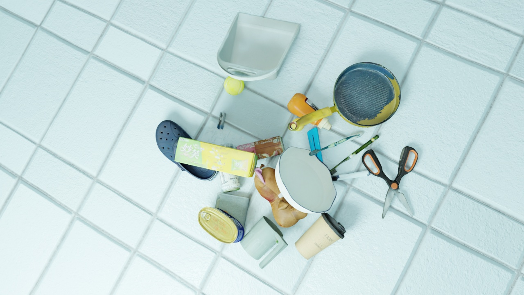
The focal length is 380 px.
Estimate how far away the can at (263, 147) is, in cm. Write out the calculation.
Edges: (236, 149), (281, 138)
Physical span across the line of sight: about 14.3 cm
Span in pixels = sqrt((281 - 236)^2 + (149 - 138)^2) = 46 px
Distance from the camera = focal length * physical span / span in pixels = 380 * 14.3 / 46 = 118.1 cm
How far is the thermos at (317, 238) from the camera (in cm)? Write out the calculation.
Edges: (337, 221), (304, 257)
Physical span across the line of sight: about 14.2 cm
Span in pixels = sqrt((337 - 304)^2 + (257 - 221)^2) = 49 px
Distance from the camera = focal length * physical span / span in pixels = 380 * 14.2 / 49 = 110.1 cm
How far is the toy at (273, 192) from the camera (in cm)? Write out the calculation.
Edges: (255, 168), (295, 223)
Physical span across the line of sight: about 19.7 cm
Span in pixels = sqrt((295 - 255)^2 + (223 - 168)^2) = 68 px
Distance from the camera = focal length * physical span / span in pixels = 380 * 19.7 / 68 = 110.1 cm
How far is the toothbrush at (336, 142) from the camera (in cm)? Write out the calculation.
Edges: (308, 154), (363, 133)
Physical span across the line of sight: about 17.2 cm
Span in pixels = sqrt((363 - 308)^2 + (154 - 133)^2) = 59 px
Distance from the camera = focal length * physical span / span in pixels = 380 * 17.2 / 59 = 110.8 cm
